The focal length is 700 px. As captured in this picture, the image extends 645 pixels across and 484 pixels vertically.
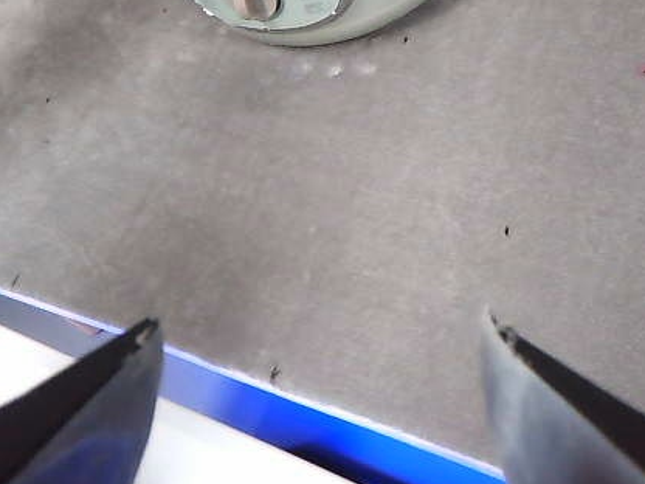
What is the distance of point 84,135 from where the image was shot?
1.785ft

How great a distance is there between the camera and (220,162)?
1.624 ft

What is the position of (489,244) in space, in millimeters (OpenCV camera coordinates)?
(98, 1, 410)

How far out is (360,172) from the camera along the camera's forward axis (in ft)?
1.496

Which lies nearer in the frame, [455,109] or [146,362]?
[146,362]

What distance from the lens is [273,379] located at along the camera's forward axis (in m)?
0.423

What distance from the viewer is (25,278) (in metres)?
0.509

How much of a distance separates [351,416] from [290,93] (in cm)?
23.1

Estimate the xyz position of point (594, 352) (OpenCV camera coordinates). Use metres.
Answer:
(0.143, 0.058, 0.370)

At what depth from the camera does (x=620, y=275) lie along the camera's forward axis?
37.9 centimetres

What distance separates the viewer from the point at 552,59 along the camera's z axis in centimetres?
44.1

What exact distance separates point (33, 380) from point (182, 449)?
0.123 m

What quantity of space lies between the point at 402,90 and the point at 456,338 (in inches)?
6.89

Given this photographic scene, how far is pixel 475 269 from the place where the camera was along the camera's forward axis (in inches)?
16.05

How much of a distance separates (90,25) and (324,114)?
9.67 inches

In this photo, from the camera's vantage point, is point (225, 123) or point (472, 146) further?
point (225, 123)

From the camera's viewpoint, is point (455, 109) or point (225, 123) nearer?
point (455, 109)

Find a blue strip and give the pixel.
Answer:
(335, 427)
